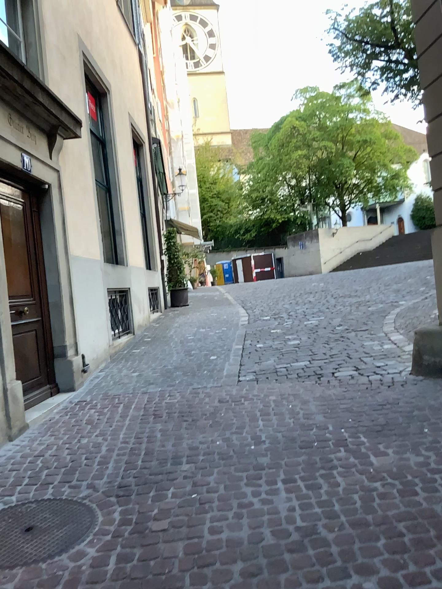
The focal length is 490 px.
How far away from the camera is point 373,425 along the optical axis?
3.55 metres

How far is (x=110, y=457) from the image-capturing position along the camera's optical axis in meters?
3.48

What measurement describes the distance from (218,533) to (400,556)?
2.76 ft

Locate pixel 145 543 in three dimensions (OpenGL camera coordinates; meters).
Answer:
(-0.37, -1.25, -2.41)

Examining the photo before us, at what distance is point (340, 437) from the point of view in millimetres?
3389

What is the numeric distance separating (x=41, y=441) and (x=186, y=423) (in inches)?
45.1

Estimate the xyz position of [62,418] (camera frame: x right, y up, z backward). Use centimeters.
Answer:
(-142, -117, -441)

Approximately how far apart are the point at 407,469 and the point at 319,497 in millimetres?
569

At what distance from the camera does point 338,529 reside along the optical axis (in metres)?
2.31

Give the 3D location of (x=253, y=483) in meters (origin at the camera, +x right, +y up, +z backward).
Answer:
(0.19, -1.14, -2.88)

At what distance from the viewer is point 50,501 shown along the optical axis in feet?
9.55

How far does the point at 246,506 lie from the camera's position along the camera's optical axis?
2627 millimetres

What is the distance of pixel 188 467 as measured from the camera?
10.5ft

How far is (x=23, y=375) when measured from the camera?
4.72m

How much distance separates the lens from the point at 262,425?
3787 mm
